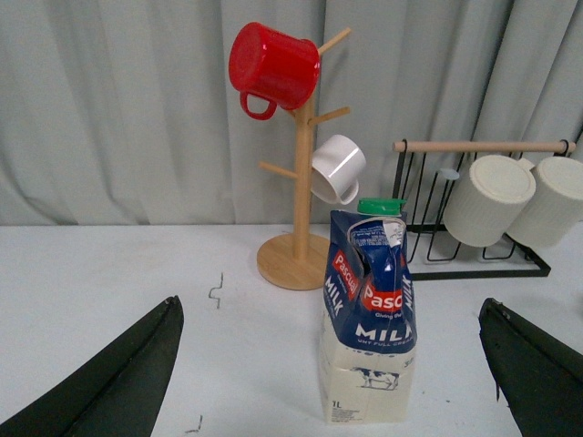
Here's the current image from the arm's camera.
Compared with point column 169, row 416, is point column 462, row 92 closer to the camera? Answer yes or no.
No.

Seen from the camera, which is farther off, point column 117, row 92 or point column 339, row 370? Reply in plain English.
Between point column 117, row 92 and point column 339, row 370, the more distant from the lens is point column 117, row 92.

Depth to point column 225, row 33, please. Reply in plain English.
The camera sees point column 225, row 33 at a depth of 16.9 inches.

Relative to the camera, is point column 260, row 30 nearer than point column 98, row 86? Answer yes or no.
Yes.

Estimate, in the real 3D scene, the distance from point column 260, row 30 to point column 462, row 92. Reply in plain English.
The distance from point column 260, row 30 to point column 462, row 92 is 12.2 inches.

